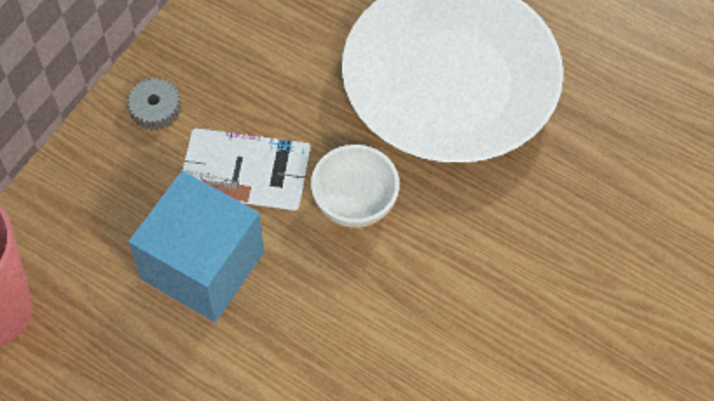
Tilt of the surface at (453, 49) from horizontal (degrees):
0°
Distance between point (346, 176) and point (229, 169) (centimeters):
8.3 cm
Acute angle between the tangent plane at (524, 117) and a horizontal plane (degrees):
33°
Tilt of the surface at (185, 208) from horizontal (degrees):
0°
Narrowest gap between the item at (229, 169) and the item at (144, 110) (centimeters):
1.5 cm
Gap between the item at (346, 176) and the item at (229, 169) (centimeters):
1.5 cm
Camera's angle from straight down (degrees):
27°
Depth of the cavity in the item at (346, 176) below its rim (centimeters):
2.0 cm
